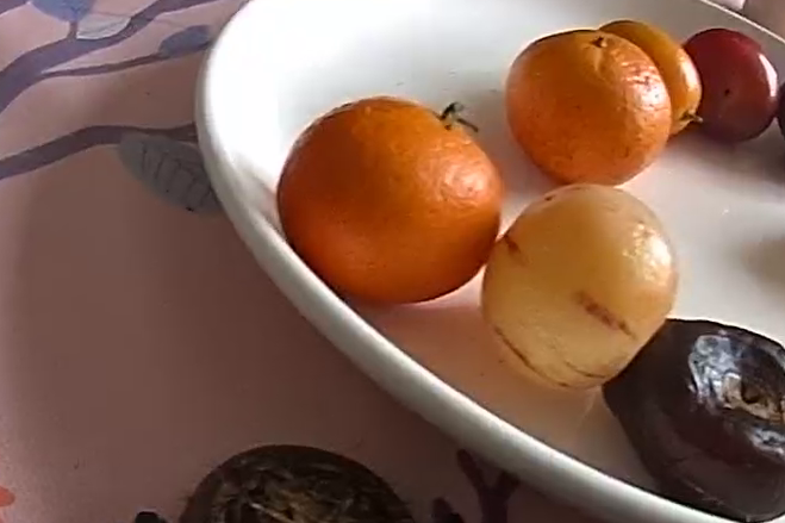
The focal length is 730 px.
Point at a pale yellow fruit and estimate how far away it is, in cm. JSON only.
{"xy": [580, 279], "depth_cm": 11.7}
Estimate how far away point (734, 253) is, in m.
0.18
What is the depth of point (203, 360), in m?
0.15
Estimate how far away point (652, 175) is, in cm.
20.1
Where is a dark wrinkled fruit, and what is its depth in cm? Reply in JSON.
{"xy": [712, 403], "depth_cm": 11.5}
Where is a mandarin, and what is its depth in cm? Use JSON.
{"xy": [388, 193], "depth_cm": 12.7}
